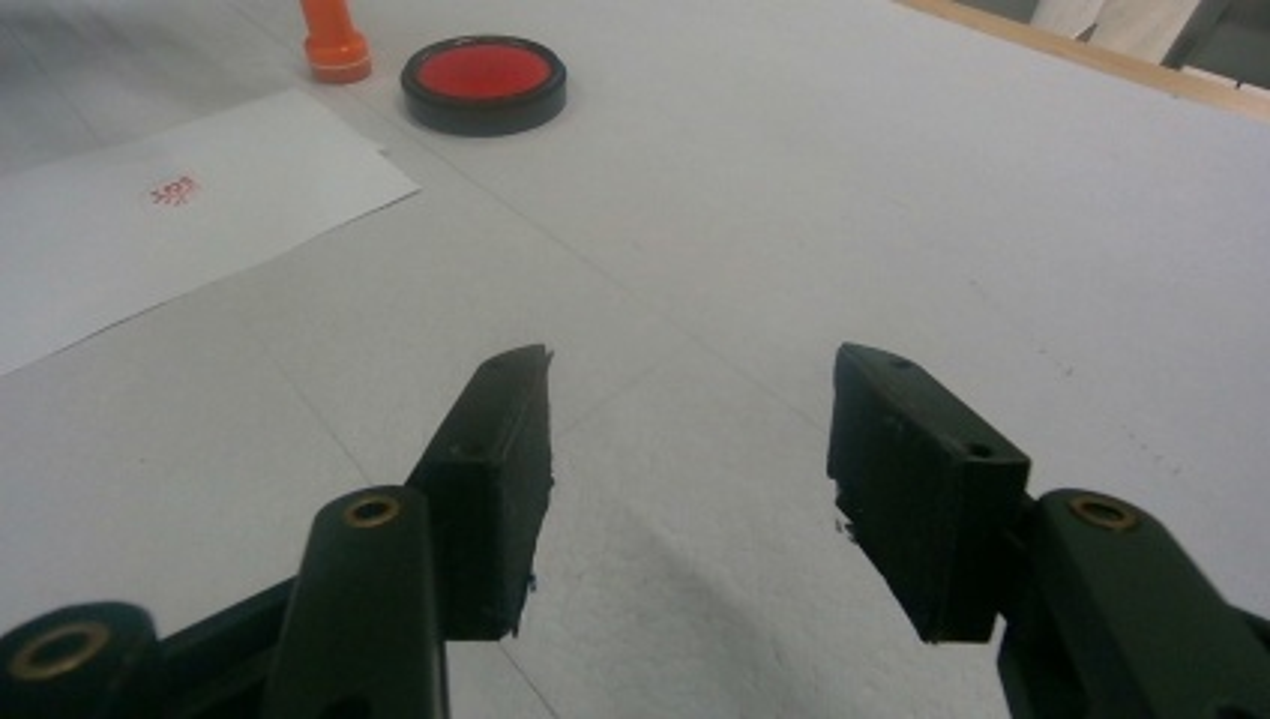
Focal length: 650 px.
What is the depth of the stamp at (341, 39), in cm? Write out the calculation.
Actual size: about 2.3 cm
Opposite edges: (308, 44), (365, 37)
Apparent size = sqrt((365 - 308)^2 + (44 - 37)^2) = 57 px
Depth = focal length * actual size / apparent size = 650 * 2.3 / 57 = 26.2 cm
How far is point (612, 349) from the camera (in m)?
0.18
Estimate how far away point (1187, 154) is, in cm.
27.2
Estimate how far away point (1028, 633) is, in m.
0.07
